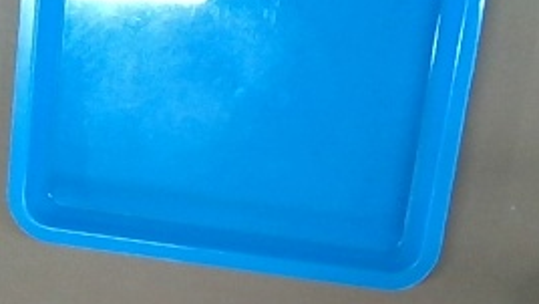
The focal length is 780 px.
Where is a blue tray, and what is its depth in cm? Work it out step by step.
Position in the image: (244, 77)
Opposite edges: (18, 56), (464, 117)
Apparent span = √((464 - 18)² + (117 - 56)²) = 450 px
True span ≈ 33.4 cm
Distance = focal length × true span / apparent span = 780 × 33.4 / 450 = 57.9 cm
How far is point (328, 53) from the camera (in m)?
0.598
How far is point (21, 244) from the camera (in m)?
0.635
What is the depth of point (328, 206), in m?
0.620
